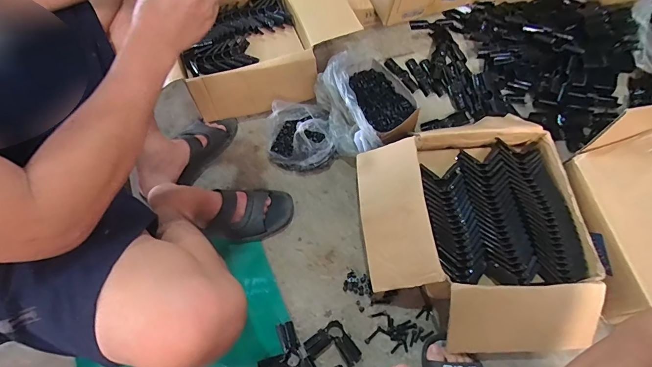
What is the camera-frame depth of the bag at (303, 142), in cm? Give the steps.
Edge pixels: (303, 103), (303, 174)
Physical size across the view: about 16.8 cm
Size in the image = 174 - 103 = 71 px
Focal length: about 370 px
Distance from the camera = focal length * physical size / size in the image = 370 * 16.8 / 71 = 87.5 cm
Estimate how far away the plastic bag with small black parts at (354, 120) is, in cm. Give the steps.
Edge pixels: (344, 50), (383, 145)
Physical size across the view: about 25.4 cm
Size in the image = sqrt((383 - 344)^2 + (145 - 50)^2) = 103 px
Distance from the camera = focal length * physical size / size in the image = 370 * 25.4 / 103 = 91.2 cm
